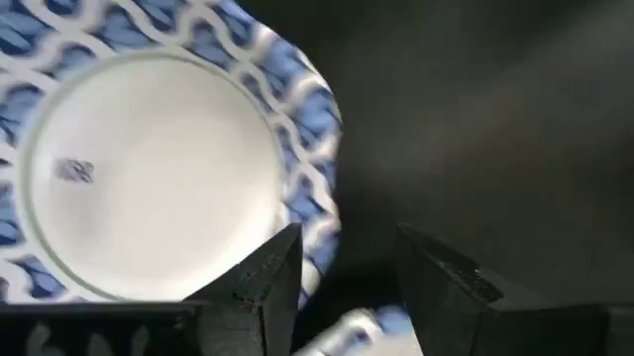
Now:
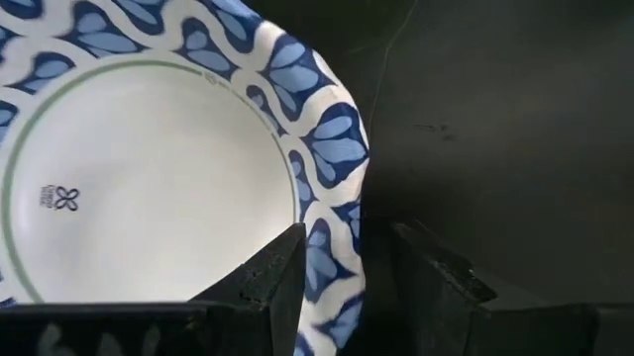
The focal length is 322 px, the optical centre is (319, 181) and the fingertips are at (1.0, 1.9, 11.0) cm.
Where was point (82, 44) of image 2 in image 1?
[105, 38]
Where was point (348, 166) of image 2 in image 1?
[325, 133]
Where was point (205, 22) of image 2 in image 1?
[212, 23]
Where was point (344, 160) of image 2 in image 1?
[322, 128]
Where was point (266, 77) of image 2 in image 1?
[261, 68]
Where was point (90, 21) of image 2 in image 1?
[115, 19]
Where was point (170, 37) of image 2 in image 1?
[181, 34]
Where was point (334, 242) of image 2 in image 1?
[316, 190]
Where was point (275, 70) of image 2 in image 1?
[269, 63]
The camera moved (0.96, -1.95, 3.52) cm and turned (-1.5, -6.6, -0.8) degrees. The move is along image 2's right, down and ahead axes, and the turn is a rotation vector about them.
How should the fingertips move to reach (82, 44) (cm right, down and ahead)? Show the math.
Match in image 1: (105, 38)
Lens distortion: small
Without the rotation = (105, 38) rotated by (1.5, 6.6, 0.8) degrees = (155, 35)
Disparity in x = 155 − 82 = 73 px
Pixels from centre = 155 − 319 = -164 px
Depth = (focal length × move right − pixels from centre × move ahead) / disparity = (322 × 0.96 − (-164) × 3.52) / 73 = (309.12 − (-577.28)) / 73 = 886.4 / 73 = 12.1 cm
Right of the camera = (x − centre x) × depth / focal length = (82 − 319) × 12.1 / 322 = -8.9 cm
Down from the camera = (y − centre y) × depth / focal length = (44 − 181) × 12.1 / 322 = -5.1 cm
Offset = (right, down, depth) − fingertips = (-8.9, -5.1, 12.1) − (1.0, 1.9, 11.0) = (-9.9, -7.0, 1.1) cm
Between the fingers? no
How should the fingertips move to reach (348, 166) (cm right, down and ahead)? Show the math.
Match in image 1: (325, 133)
Lens distortion: small
Without the rotation = (325, 133) rotated by (1.5, 6.6, 0.8) degrees = (363, 124)
Disparity in y = 124 − 166 = -42 px
Pixels from centre = 124 − 181 = -57 px
Depth = (focal length × move down − pixels from centre × move ahead) / disparity = (322 × (-1.95) − (-57) × 3.52) / (-42) = (-627.9 − (-200.64)) / (-42) = -427.26 / (-42) = 10.2 cm
Right of the camera = (x − centre x) × depth / focal length = (348 − 319) × 10.2 / 322 = 0.9 cm
Down from the camera = (y − centre y) × depth / focal length = (166 − 181) × 10.2 / 322 = -0.5 cm
Offset = (right, down, depth) − fingertips = (0.9, -0.5, 10.2) − (1.0, 1.9, 11.0) = (-0.1, -2.4, -0.8) cm
Between the fingers? no
